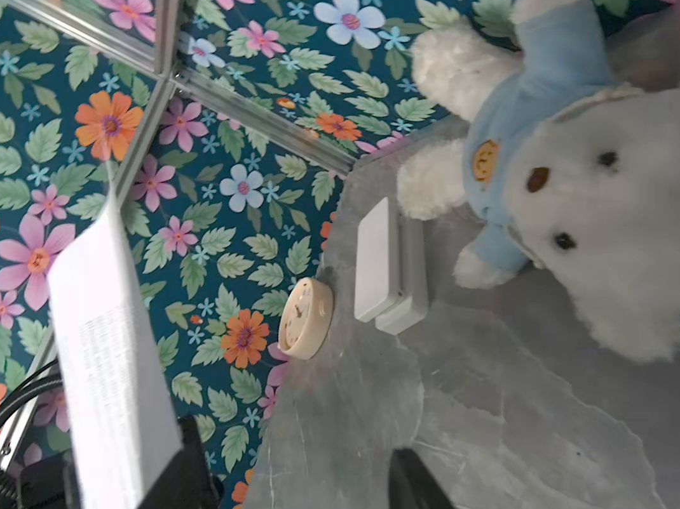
If the gripper visits the teddy bear and then comes home, is the homeward part of the trip rightward as seen from the wrist camera?
a) yes b) no
Answer: b
If x were measured rightward from the left edge, which of the teddy bear and the image centre would have the higher x, the centre or the object?
a) the object b) the centre
Answer: a
